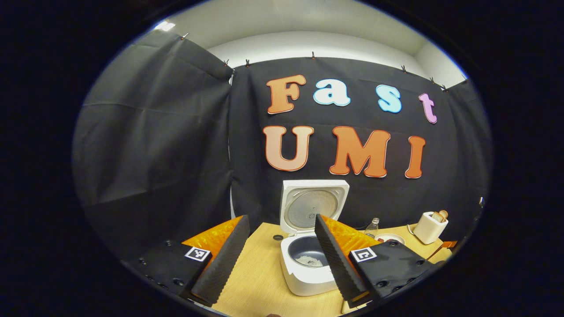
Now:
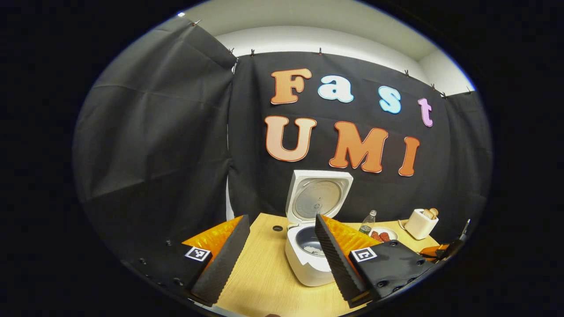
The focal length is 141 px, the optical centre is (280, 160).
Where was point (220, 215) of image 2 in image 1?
hidden
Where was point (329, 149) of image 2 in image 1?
[329, 156]
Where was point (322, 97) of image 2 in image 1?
[318, 102]
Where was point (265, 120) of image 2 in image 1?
[264, 131]
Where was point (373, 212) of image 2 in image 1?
[376, 220]
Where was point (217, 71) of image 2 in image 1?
[213, 84]
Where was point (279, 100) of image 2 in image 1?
[275, 109]
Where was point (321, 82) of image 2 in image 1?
[316, 88]
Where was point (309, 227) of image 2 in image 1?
[303, 237]
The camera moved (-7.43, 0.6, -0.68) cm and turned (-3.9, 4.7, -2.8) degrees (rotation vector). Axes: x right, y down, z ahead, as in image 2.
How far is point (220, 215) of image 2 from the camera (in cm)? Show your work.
Match in image 1: hidden, so can't triangulate
Depth by eye ≈ 92.5 cm
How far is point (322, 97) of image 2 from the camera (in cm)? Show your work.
Match in image 1: (318, 102)
Lens distortion: too large to triangulate
Depth by eye ≈ 79.1 cm
